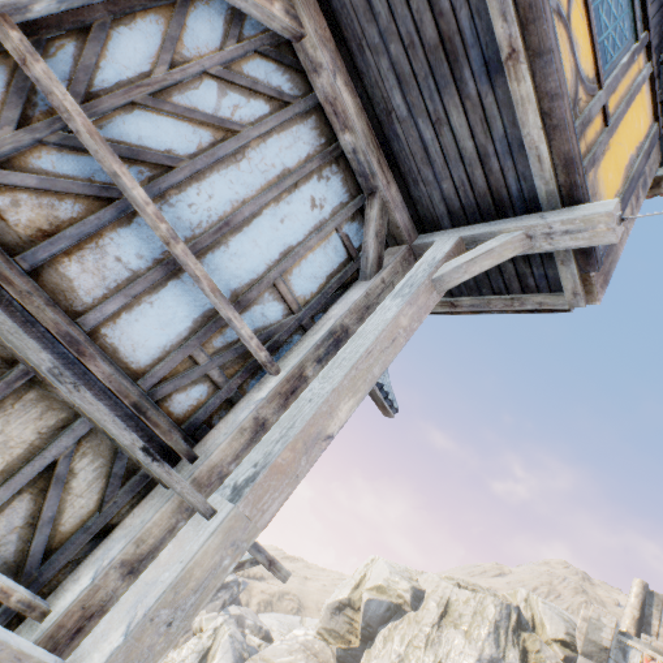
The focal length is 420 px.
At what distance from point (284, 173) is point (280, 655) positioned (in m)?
39.7

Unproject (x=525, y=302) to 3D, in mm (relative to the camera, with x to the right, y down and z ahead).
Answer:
(1900, -278, 3916)

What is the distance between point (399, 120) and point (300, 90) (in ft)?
3.00

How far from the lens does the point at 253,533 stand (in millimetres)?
2363

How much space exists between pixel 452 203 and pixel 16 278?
323 centimetres

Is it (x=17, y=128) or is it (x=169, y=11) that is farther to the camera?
(x=169, y=11)

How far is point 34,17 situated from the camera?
96.1 inches

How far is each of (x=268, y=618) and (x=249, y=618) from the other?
8.37m

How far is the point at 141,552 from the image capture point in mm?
2566

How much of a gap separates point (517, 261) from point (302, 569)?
291 feet

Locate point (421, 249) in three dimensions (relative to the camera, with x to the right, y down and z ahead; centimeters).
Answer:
(90, -81, 407)

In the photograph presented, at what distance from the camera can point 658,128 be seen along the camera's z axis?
15.4 feet

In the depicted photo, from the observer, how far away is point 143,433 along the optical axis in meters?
2.89

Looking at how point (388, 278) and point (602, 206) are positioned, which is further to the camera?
point (388, 278)

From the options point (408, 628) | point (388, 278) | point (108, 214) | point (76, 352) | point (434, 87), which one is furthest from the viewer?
point (408, 628)

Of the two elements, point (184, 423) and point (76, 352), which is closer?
point (76, 352)

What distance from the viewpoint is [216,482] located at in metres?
2.87

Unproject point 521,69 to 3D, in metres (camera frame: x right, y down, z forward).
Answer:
(1.29, -1.76, 2.74)

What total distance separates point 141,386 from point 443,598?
123ft

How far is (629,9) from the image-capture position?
3927mm

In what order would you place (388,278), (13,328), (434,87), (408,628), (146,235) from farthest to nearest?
1. (408,628)
2. (388,278)
3. (434,87)
4. (146,235)
5. (13,328)

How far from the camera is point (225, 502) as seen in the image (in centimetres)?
236

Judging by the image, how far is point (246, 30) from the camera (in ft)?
11.2
